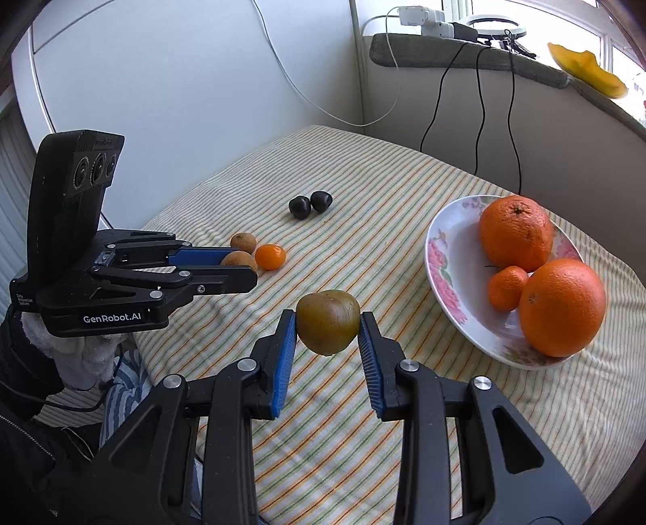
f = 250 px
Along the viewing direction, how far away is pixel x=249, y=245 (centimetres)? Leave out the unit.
24.1
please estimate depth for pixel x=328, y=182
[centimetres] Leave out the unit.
32.4
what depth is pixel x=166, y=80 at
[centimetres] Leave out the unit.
25.1
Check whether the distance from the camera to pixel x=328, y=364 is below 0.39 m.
Yep
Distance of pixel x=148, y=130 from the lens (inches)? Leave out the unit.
11.0
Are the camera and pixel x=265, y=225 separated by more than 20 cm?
Yep
